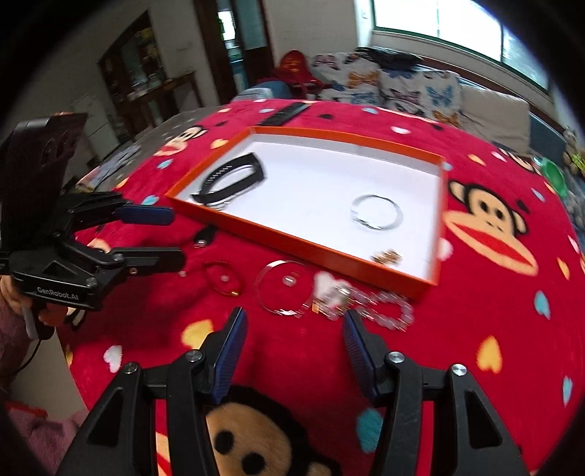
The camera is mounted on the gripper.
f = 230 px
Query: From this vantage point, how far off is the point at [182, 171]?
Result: It's roughly 32.1 centimeters from the lens.
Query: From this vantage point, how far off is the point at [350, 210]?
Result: It's roughly 21.6 centimeters from the lens.
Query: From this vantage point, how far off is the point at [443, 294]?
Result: It's roughly 15.1 centimeters from the lens.
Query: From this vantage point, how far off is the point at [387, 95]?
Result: It's roughly 118.1 centimeters from the lens.
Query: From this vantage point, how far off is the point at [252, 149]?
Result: It's roughly 32.8 centimeters from the lens.
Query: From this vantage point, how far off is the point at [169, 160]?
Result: It's roughly 36.1 centimeters from the lens.
